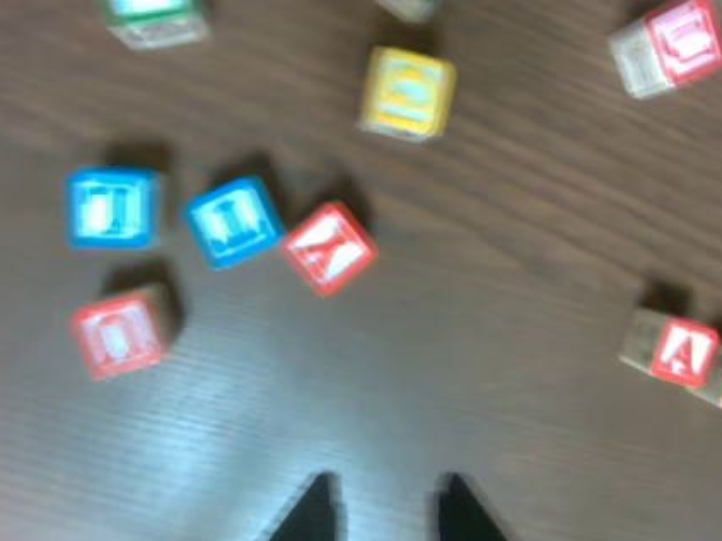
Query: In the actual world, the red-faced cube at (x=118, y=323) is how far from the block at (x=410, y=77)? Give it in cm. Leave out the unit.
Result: 16.0
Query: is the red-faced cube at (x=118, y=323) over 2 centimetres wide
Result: yes
